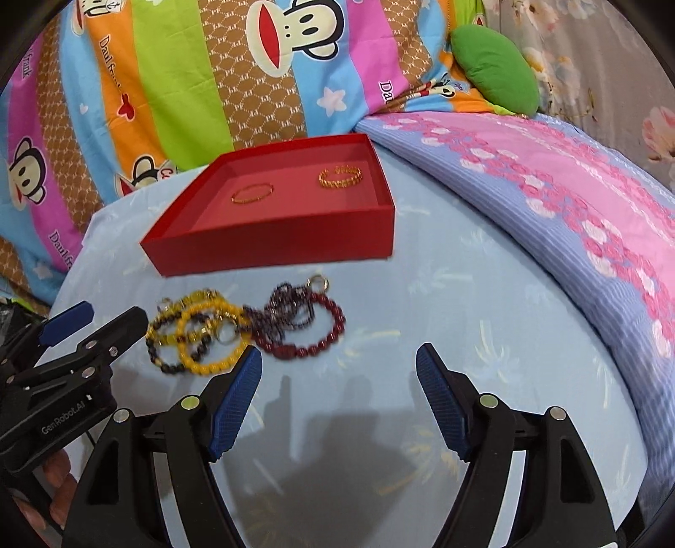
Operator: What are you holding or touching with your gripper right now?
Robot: Nothing, the jaws are empty.
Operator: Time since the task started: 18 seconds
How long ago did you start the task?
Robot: I started the task 18 seconds ago.
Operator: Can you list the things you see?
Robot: Red tray, gold bangles, beaded bracelets, green cushion, patterned fabrics, gripper jaws.
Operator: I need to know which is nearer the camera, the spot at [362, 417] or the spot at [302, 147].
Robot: The spot at [362, 417]
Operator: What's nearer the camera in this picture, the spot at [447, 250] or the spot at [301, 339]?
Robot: The spot at [301, 339]
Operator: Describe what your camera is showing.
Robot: Open black gripper jaws are over a light blue surface with a pile of beaded bracelets and a red tray holding gold bangles, with colorful patterned fabrics behind.
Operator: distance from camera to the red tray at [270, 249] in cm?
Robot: Approx. 21.1 cm
